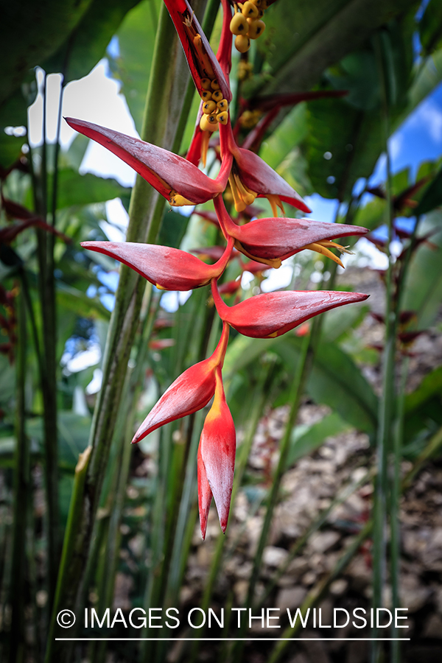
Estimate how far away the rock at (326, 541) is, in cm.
137.5
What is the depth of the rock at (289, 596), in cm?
116.8
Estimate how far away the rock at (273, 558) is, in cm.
135.8
